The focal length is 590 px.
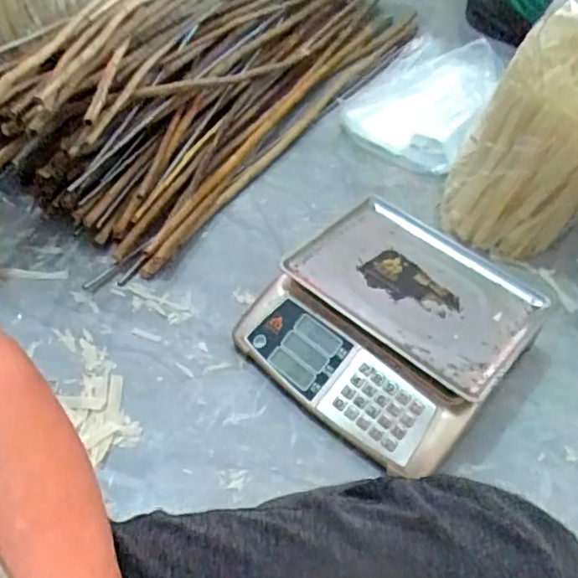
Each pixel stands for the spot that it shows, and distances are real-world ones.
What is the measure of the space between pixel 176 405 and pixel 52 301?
0.903 ft

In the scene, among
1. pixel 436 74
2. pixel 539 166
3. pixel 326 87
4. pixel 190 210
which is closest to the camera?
pixel 539 166

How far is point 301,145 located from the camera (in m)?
1.24

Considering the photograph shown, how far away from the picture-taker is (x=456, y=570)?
1.027 feet

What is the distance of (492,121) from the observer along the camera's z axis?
1009 millimetres

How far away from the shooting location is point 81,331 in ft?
2.94

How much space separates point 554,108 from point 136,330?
2.279ft

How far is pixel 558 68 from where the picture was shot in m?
0.89

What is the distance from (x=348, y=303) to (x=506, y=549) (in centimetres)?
54.6

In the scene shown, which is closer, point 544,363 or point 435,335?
point 435,335

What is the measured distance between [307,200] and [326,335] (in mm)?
327

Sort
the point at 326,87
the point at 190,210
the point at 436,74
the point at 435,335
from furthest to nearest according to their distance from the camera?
the point at 326,87 > the point at 436,74 > the point at 190,210 > the point at 435,335

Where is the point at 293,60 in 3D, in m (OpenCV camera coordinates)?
(0.011, -0.561, 1.454)

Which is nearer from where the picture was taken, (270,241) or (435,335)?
(435,335)

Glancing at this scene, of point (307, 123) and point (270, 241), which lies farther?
point (307, 123)

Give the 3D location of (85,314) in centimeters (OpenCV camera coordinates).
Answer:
(-31.8, 4.0, 92.1)

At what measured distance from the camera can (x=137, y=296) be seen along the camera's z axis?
955mm

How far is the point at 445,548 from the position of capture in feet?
1.05

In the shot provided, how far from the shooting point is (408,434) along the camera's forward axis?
77.5cm

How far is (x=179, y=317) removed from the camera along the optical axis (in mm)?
922

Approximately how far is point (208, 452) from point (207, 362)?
5.56 inches

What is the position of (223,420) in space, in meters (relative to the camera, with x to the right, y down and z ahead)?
(-0.090, 0.180, 0.807)

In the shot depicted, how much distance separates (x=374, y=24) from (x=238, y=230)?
2.865 feet
